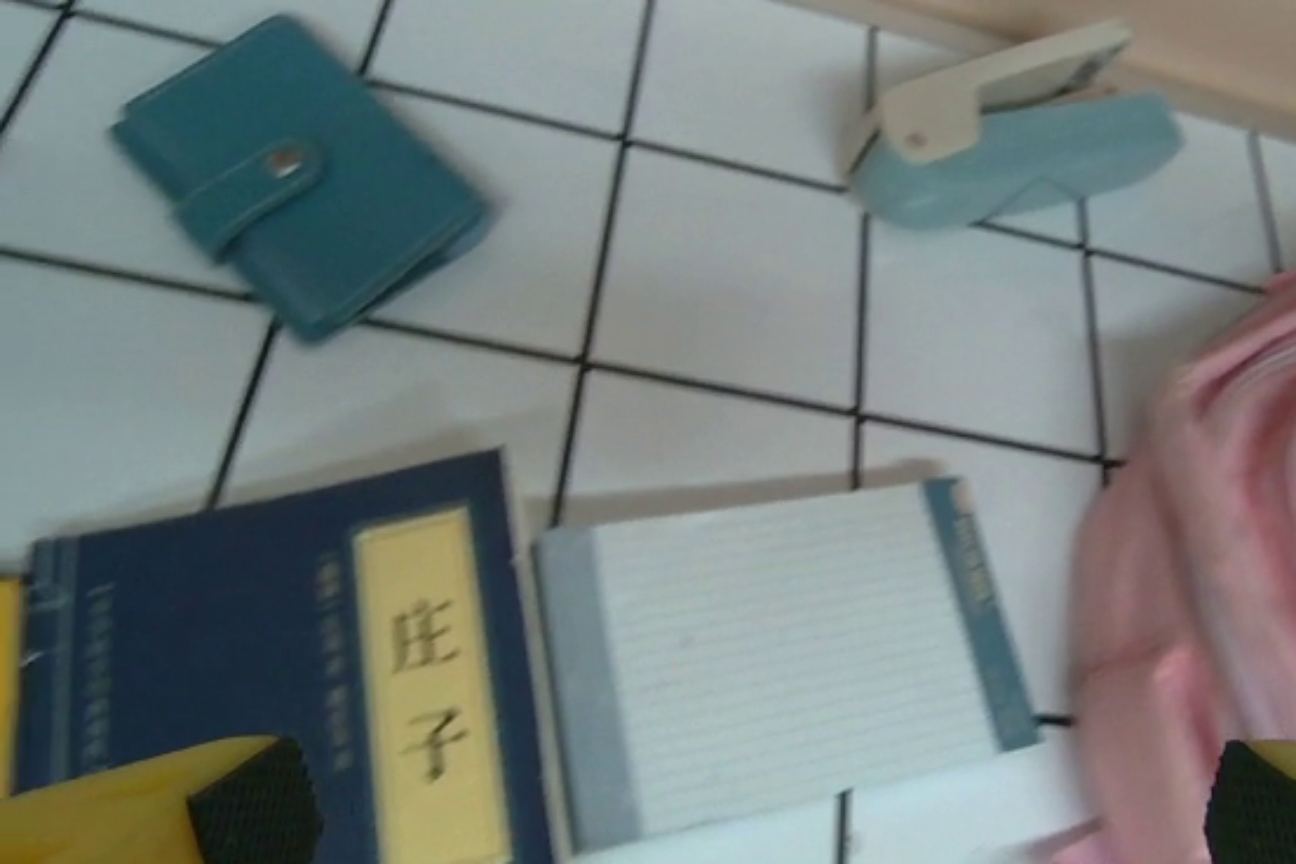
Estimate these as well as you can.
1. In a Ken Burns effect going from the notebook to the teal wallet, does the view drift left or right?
left
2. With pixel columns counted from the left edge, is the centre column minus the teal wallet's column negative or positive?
positive
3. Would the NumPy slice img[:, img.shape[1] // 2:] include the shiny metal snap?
no
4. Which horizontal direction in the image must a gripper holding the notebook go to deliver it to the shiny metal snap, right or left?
left
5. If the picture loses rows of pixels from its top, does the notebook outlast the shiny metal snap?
yes
